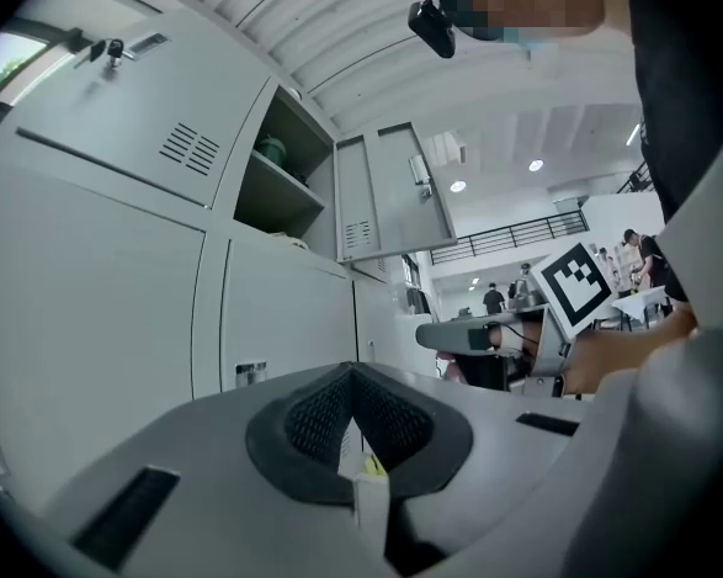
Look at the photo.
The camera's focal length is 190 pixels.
1. Find the distance between the point at (359, 115) and the point at (307, 191). (Unit: millimeters) A rough figure will do.
1503
2. Tell me the distance between the point at (307, 264) and the point at (191, 223). (Unit: millimeters) A rough figure will do.
192
3. When you look at this picture and think about how far things are from the camera, which would you say is nearer, the point at (307, 264) or the point at (307, 191)?
point at (307, 264)
4. How far does the camera sit from the point at (344, 289)? (Unit: millimeters) A rough figure will do.
412
5. How far is it from the point at (379, 112) over to the point at (219, 322)? (Unit: millimeters) A rough figure will do.
1890
